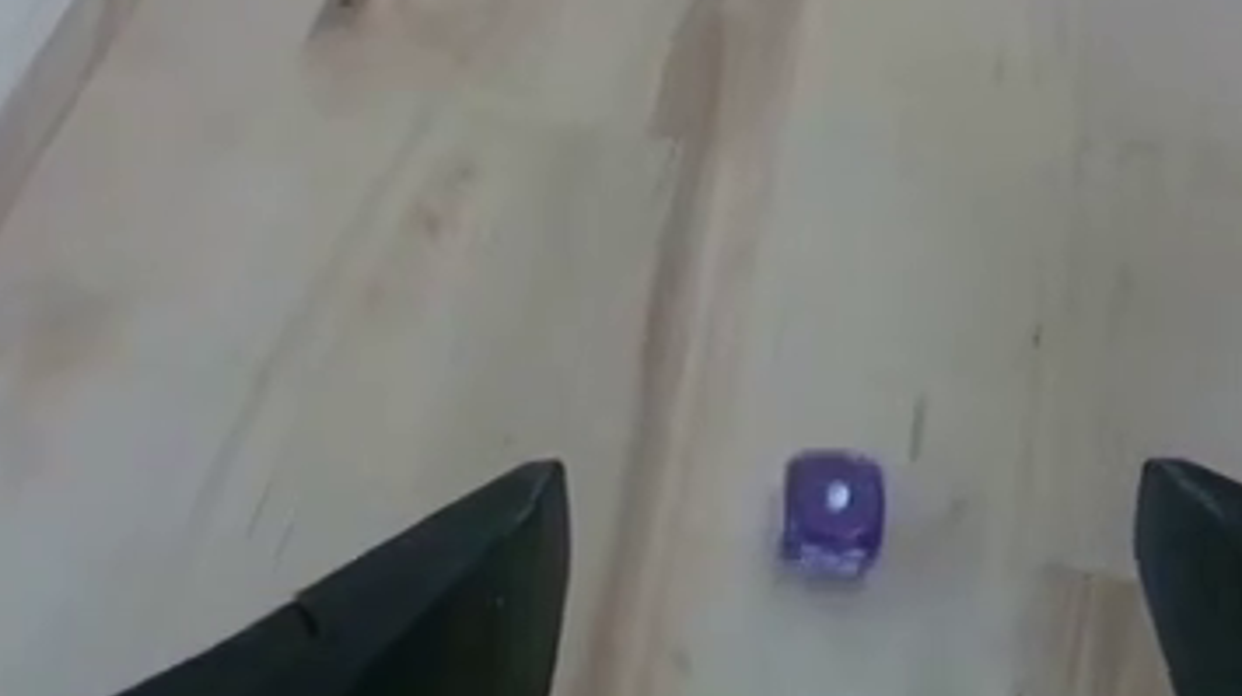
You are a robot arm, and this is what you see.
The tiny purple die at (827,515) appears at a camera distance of 6 in.
